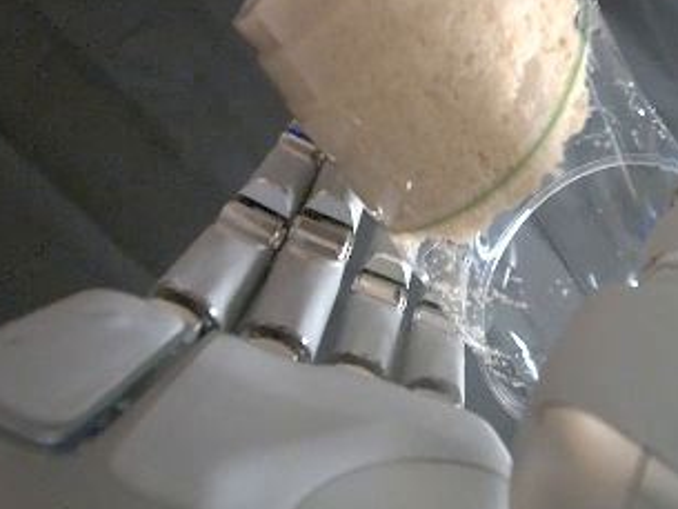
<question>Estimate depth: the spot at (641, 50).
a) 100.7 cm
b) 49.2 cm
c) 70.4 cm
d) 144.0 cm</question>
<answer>c) 70.4 cm</answer>
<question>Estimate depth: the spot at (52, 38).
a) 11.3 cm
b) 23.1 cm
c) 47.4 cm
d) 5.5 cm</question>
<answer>c) 47.4 cm</answer>
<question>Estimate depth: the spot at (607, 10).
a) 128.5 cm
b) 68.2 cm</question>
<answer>b) 68.2 cm</answer>
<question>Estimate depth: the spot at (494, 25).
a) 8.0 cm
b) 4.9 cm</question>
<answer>a) 8.0 cm</answer>
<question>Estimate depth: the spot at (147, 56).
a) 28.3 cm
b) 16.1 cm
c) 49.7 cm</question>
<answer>c) 49.7 cm</answer>
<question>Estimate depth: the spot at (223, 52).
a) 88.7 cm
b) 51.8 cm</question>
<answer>b) 51.8 cm</answer>
